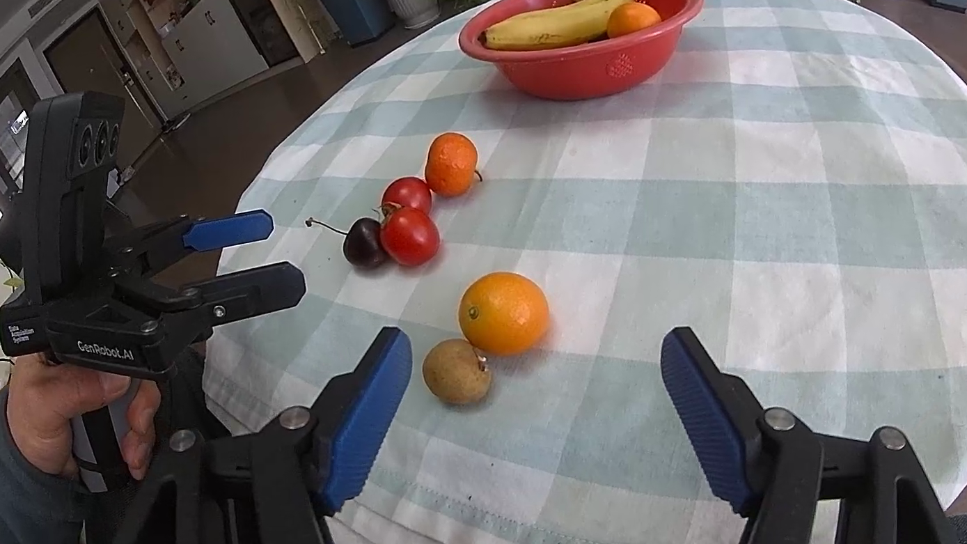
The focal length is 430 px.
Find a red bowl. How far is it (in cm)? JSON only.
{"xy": [603, 67], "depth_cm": 26.1}
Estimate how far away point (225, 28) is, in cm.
259.6
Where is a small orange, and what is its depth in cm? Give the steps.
Pixel: (452, 155)
Edges: (444, 195), (458, 134)
Size in pixels = sqrt((458 - 444)^2 + (195 - 134)^2) = 63 px
Actual size: about 3.9 cm
Distance = focal length * actual size / size in pixels = 430 * 3.9 / 63 = 26.6 cm
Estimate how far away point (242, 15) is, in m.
2.48
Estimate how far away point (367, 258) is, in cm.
23.2
